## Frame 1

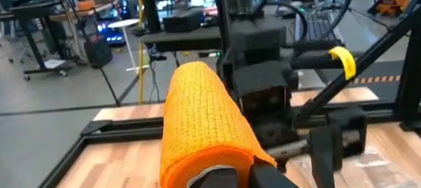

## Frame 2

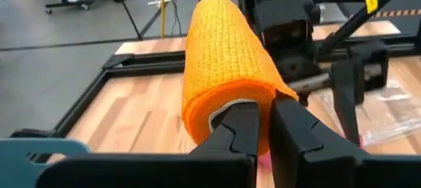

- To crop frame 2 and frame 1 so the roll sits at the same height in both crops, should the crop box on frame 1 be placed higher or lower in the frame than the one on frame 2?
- Lower
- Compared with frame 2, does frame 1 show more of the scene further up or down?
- Up
